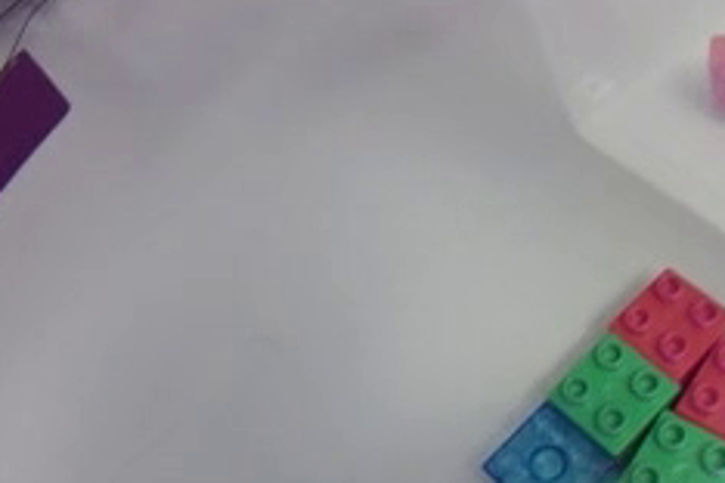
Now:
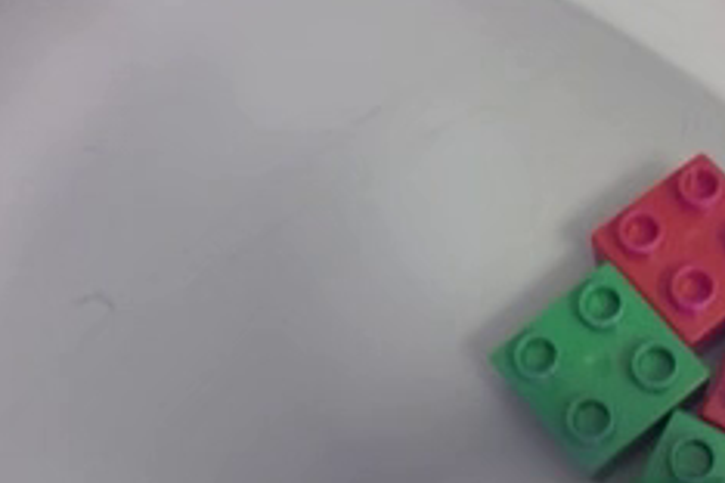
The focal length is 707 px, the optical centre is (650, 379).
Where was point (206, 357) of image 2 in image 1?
[347, 381]
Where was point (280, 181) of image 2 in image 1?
[404, 268]
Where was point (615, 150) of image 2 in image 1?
[631, 255]
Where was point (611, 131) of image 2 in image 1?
[629, 243]
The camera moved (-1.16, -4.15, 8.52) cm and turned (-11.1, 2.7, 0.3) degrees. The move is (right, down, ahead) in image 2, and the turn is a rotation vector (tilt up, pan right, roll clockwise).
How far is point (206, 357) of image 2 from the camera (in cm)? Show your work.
Same point in image 1: (347, 381)
Lens distortion: too large to triangulate
Depth by eye ~ 16.0 cm
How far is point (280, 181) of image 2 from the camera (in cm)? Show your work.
Same point in image 1: (404, 268)
Lens distortion: too large to triangulate
Depth by eye ~ 17.1 cm
